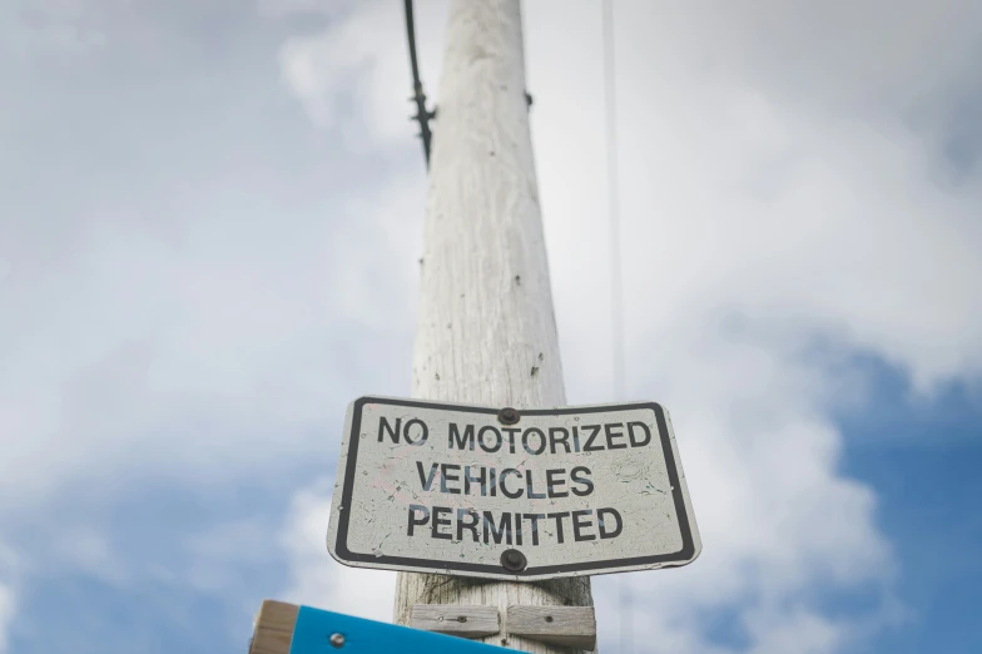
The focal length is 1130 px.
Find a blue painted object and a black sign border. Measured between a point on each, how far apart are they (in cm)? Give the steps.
Blue painted object: pixel (372, 637), depth ≈ 121.9 cm
Black sign border: pixel (495, 568), depth ≈ 146.3 cm
Difference across the image ≈ 13.5 cm
Depth difference = 146.3 - 121.9 = 24.4 cm
Distance = √(difference across the image² + depth difference²) = √(13.5² + 24.4²) = 27.9 cm
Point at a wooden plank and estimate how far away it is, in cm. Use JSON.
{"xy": [554, 625], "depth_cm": 140.7}
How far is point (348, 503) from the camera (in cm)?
150.6
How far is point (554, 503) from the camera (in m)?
1.535
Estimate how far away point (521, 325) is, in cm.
191.5
